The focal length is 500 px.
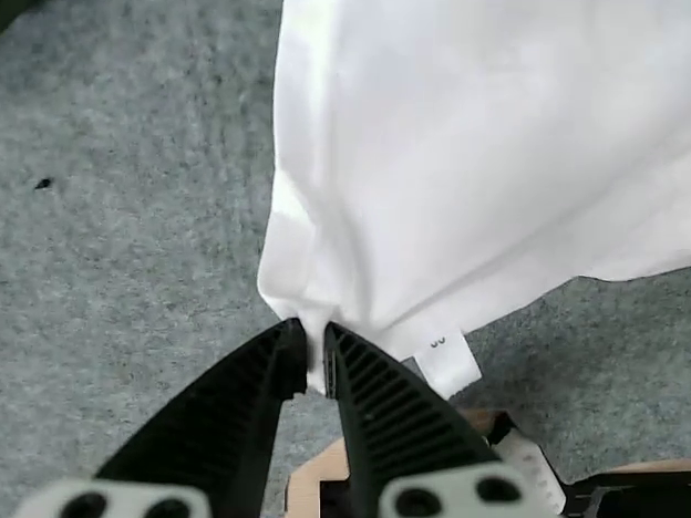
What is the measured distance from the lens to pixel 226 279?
220 mm

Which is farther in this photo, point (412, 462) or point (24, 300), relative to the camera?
point (24, 300)

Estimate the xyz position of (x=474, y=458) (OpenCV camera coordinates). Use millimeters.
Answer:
(21, 32, 83)

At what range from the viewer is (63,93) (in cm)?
18.1

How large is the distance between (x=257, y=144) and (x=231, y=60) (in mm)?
31

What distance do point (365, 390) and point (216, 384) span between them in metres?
0.030

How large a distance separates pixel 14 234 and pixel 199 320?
0.083 m

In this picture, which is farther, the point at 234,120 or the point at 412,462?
the point at 234,120

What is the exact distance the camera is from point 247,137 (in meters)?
0.192

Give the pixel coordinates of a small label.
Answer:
[446, 360]

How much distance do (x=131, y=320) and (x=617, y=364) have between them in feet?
0.776

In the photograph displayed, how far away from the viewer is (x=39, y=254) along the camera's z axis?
210 millimetres

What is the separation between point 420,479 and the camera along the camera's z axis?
75 mm

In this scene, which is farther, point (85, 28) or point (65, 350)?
point (65, 350)

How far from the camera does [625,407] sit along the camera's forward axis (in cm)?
27.2

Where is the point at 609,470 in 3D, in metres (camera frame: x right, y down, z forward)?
(0.150, 0.121, 0.294)

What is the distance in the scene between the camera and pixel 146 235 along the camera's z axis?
0.209 m

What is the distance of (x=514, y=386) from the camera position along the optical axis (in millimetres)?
261
